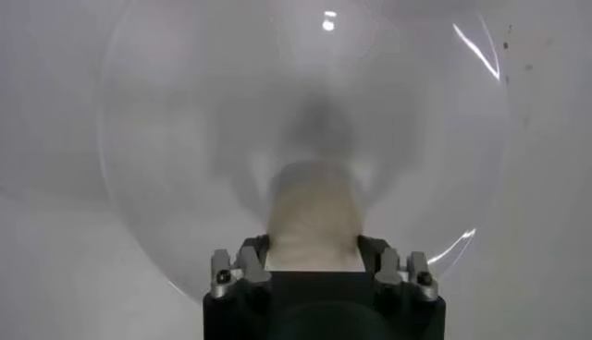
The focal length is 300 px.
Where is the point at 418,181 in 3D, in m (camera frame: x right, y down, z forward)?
(0.104, 0.009, 0.265)

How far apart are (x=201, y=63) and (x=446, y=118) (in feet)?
0.680

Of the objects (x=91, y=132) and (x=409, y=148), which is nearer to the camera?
(x=91, y=132)

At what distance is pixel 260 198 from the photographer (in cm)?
24.1

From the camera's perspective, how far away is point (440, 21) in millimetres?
249

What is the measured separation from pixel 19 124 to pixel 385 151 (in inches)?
10.86

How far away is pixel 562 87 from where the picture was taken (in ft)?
0.944

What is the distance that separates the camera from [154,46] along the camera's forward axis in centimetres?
21.1

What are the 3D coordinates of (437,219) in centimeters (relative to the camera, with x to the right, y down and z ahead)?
(12.5, 4.3, 27.1)

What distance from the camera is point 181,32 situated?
21.5 centimetres

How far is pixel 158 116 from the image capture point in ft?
0.715

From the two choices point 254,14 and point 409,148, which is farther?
point 409,148

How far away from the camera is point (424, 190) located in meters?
0.267

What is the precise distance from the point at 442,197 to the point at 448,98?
0.087 metres

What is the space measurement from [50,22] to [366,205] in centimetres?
27.3

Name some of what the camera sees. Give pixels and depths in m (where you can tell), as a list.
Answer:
- bun (312, 217)
- plate (186, 139): 0.224 m

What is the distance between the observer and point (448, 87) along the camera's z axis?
260 mm
